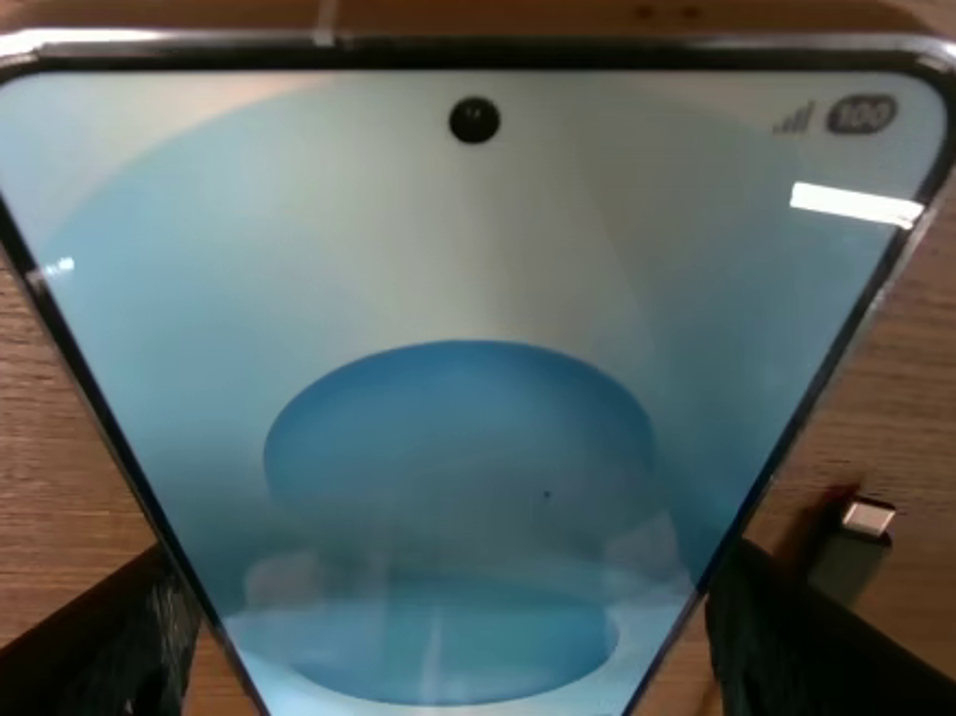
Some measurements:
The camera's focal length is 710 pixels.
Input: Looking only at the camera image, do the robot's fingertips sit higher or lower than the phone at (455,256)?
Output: lower
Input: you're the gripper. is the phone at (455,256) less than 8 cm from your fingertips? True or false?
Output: true
